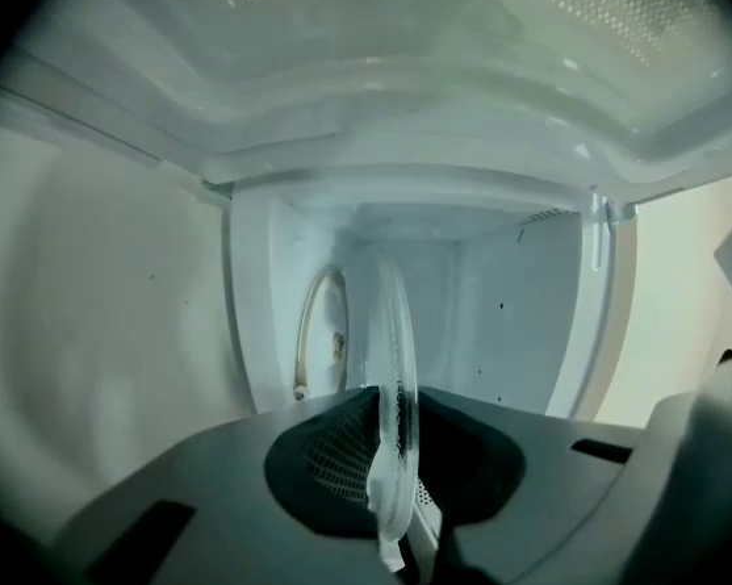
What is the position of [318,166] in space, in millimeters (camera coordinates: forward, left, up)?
(88, 24, 62)

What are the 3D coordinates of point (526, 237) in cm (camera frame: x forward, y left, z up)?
(14.6, -14.6, 5.0)

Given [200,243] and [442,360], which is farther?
[442,360]

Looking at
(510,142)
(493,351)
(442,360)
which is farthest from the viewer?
(442,360)

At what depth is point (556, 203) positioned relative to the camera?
0.07m

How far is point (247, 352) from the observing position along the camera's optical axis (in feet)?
0.40

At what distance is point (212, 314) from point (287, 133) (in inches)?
4.80

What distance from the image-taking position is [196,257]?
0.344 ft

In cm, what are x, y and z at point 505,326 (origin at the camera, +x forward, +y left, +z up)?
(18.1, -14.7, -3.7)

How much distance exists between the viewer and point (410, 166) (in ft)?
0.27

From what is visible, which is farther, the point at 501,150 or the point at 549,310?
the point at 549,310

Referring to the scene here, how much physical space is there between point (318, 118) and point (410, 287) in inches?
11.23

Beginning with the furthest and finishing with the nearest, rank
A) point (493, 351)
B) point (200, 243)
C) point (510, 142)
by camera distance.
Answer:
point (493, 351), point (200, 243), point (510, 142)

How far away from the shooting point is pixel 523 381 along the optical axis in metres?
0.14

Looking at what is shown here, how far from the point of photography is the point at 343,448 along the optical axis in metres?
0.08

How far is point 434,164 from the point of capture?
7.8cm

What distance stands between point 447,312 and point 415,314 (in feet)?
0.18

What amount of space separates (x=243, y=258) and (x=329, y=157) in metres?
0.08

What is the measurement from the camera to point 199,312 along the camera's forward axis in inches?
4.32

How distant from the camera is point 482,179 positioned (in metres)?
0.08

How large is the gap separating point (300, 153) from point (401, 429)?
0.15 m

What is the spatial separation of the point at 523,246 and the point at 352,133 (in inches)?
6.94
